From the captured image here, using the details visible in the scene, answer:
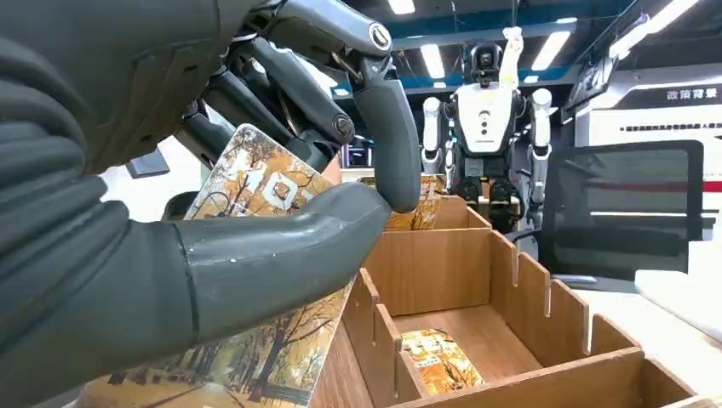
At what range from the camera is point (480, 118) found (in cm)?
211.7

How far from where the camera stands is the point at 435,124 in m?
2.33

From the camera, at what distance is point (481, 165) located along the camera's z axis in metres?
2.20

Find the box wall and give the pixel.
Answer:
[477, 263]

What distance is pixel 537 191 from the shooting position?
210.6cm

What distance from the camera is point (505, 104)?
2.07m
